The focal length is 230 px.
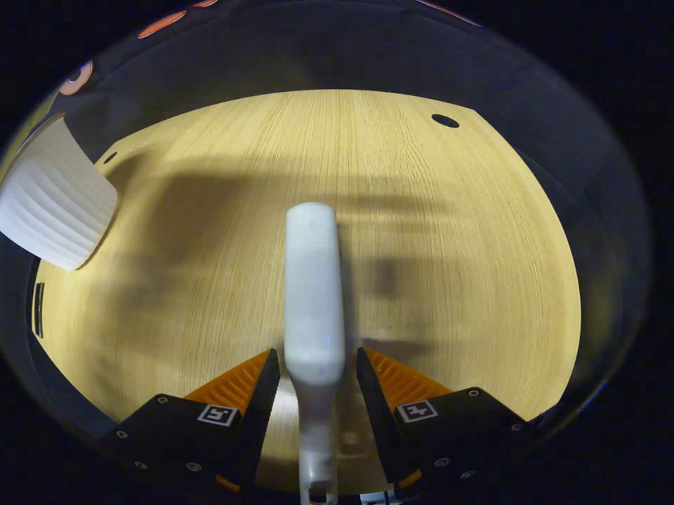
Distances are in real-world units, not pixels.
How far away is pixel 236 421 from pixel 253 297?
0.102 metres

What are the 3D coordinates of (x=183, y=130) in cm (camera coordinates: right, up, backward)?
(-26.9, 26.1, -28.0)

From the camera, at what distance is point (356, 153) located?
8.53 inches

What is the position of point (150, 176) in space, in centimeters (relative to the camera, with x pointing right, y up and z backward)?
(-26.0, 12.8, -22.0)

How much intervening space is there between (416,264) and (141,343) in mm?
244

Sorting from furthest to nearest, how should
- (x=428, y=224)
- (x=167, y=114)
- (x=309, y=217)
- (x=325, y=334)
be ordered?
1. (x=167, y=114)
2. (x=428, y=224)
3. (x=309, y=217)
4. (x=325, y=334)

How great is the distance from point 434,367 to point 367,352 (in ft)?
0.174

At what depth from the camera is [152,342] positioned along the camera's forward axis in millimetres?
126

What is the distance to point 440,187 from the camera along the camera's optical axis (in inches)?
7.68

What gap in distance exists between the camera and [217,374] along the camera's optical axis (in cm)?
12.1

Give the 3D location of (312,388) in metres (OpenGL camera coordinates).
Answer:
(-0.011, -0.084, -0.101)

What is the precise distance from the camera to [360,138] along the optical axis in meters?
0.231

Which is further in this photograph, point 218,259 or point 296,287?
point 218,259

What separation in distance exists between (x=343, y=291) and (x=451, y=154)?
22.4 centimetres

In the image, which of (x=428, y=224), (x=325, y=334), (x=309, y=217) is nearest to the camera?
(x=325, y=334)

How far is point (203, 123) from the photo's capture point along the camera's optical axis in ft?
0.919

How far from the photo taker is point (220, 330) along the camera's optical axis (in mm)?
137

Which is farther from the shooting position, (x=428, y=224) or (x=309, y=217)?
(x=428, y=224)

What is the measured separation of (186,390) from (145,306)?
0.093m

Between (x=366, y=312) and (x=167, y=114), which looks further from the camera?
(x=167, y=114)

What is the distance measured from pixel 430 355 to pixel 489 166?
0.254m

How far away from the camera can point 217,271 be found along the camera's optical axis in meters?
0.157

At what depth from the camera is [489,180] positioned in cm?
20.4
